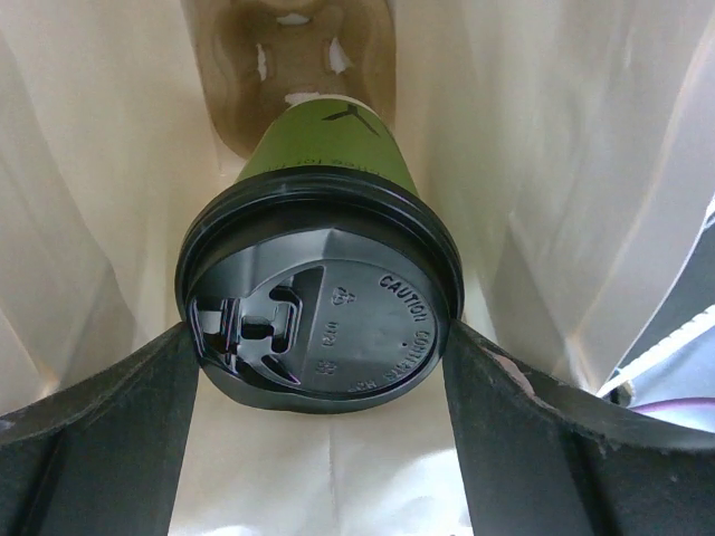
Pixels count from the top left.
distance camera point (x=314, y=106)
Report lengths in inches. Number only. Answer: 7.6
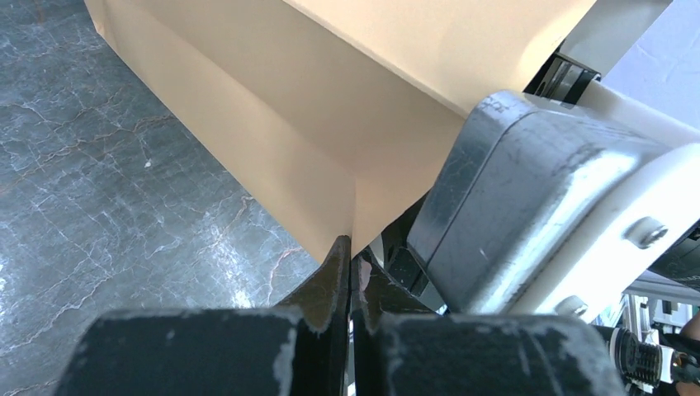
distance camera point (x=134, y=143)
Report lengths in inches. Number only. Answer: 10.3
